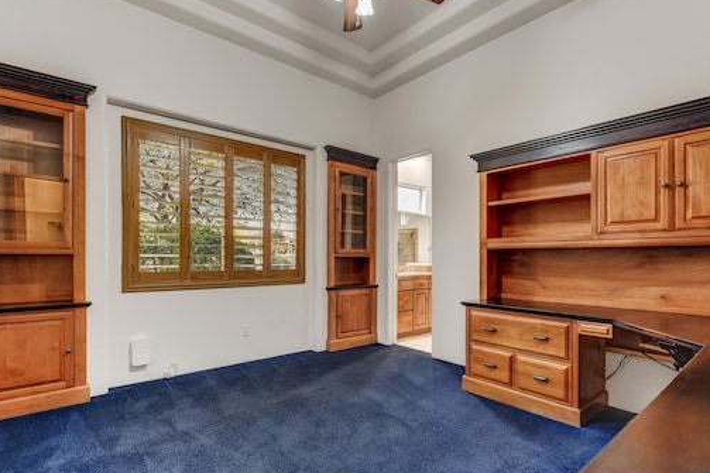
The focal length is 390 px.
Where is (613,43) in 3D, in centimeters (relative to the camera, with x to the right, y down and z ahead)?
(198, -147, 294)

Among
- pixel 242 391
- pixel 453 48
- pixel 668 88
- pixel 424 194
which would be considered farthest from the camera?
pixel 424 194

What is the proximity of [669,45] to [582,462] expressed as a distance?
280cm

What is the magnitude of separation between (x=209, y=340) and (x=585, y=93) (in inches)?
157

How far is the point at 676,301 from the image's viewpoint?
250 cm

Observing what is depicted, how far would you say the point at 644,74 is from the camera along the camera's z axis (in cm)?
278

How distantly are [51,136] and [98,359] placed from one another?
5.71ft

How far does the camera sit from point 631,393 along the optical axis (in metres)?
2.72

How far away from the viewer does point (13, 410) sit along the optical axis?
9.11 ft

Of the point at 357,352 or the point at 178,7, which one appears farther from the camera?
the point at 357,352

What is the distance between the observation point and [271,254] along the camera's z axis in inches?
169

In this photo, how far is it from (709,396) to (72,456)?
116 inches

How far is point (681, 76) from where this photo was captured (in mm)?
2604

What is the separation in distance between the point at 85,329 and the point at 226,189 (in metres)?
1.66

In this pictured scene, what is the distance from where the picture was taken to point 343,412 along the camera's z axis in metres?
2.78

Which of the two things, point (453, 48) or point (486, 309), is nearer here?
point (486, 309)

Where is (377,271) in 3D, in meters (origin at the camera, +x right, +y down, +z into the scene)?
(0.30, 0.46, 4.97)

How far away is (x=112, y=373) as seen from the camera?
10.9 ft

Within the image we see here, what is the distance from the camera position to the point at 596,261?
9.55ft

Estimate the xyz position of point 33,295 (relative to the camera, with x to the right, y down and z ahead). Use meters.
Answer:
(-2.41, 0.45, 3.08)

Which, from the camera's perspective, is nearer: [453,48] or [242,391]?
[242,391]

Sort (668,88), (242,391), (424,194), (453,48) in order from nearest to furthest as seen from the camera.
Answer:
(668,88) → (242,391) → (453,48) → (424,194)

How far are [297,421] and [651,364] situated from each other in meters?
2.51
